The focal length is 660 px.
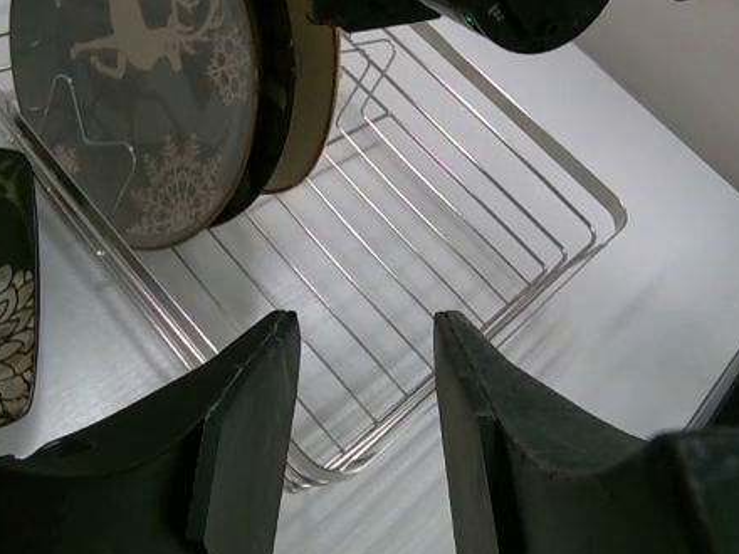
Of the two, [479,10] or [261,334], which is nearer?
[261,334]

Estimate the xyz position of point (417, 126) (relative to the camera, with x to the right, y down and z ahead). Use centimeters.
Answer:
(4.5, -14.0, 60.8)

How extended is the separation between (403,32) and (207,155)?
388 mm

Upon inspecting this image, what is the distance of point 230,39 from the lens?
1.098 ft

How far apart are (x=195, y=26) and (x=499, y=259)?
0.311 m

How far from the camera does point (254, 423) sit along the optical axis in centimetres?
10.3

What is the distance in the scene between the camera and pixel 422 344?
481mm

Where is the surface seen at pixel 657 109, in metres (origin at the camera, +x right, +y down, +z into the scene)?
(0.365, -0.211, 0.810)

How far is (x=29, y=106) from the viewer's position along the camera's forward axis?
434 mm

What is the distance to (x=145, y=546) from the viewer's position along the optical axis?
0.060 meters

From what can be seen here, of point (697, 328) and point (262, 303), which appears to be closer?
point (262, 303)

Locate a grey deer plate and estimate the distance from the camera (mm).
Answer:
[133, 74], 387 mm

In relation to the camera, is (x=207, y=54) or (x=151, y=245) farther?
(x=151, y=245)

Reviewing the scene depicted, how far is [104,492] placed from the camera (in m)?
0.051

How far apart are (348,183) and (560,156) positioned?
6.75 inches

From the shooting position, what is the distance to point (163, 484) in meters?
0.064

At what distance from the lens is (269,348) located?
4.57 inches

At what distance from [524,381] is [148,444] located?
0.176 feet
